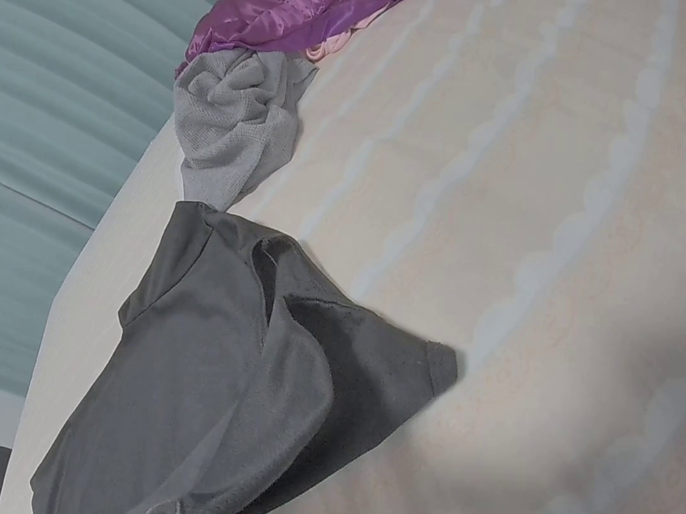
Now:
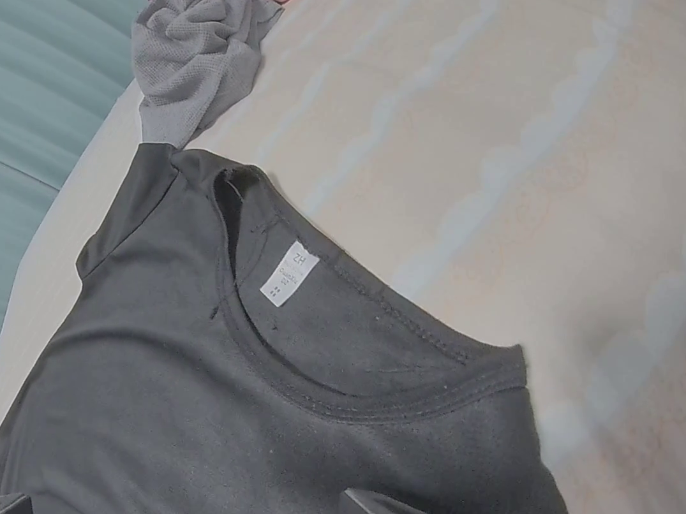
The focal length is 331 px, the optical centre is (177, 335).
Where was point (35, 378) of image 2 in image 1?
[76, 424]
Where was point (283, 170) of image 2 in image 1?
[325, 250]
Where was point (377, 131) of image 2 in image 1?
[419, 223]
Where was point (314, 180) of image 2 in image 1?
[359, 268]
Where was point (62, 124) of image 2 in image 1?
[96, 166]
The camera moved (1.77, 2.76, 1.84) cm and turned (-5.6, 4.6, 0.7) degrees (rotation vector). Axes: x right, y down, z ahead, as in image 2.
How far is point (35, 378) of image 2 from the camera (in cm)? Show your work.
In image 1: (76, 424)
Lens distortion: too large to triangulate
Depth ≈ 47.0 cm
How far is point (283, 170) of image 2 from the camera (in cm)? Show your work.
In image 1: (325, 250)
Lens distortion: too large to triangulate
Depth ≈ 19.5 cm
